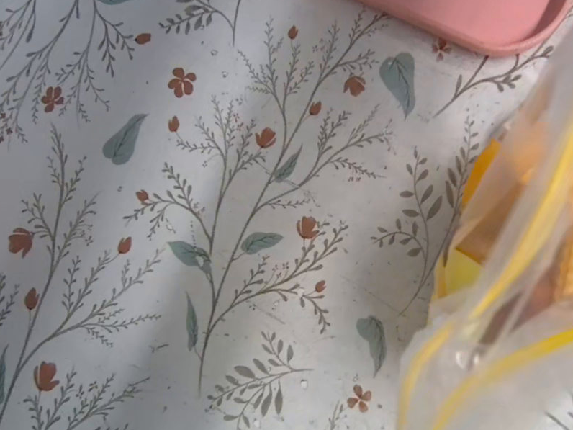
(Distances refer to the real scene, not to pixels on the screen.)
Find the distance between point 244,269 and point 126,182. Roughly is fine. Looks like 85 mm.
Length of the straight line joining point 210,184 and point 35,153? Roughly is fine. approx 110 mm
Please compare point 103,132 and point 244,269 and say which is nearer to the camera. Point 244,269 is in front.
how far is it point 216,94 to point 269,331
Roughly is fine. About 129 mm.
Say whether point 269,331 sits closer to the lens than point 126,182 does. Answer yes or no. Yes.
How far into the scene is point 216,94, counting from the camera? Roughly is fine. Estimated at 290 mm.
